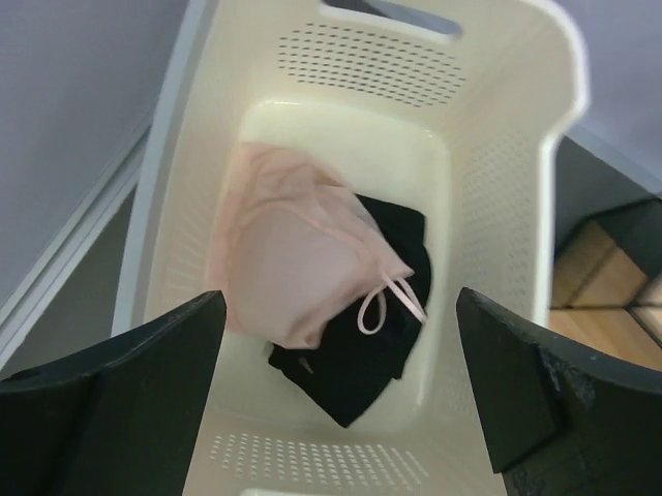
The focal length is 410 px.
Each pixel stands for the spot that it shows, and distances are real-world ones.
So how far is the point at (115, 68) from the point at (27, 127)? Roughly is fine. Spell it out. Ninety-six millimetres.
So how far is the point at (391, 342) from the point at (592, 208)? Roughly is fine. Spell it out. Three hundred fifteen millimetres.
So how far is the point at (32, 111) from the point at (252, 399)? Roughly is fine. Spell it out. Three hundred six millimetres.
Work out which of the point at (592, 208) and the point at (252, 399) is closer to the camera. The point at (252, 399).
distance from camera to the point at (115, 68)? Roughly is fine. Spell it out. Three hundred sixty-eight millimetres.
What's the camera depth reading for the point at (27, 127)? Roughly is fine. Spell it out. Three hundred seventeen millimetres.
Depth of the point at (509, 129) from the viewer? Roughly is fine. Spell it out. Three hundred thirty-nine millimetres.
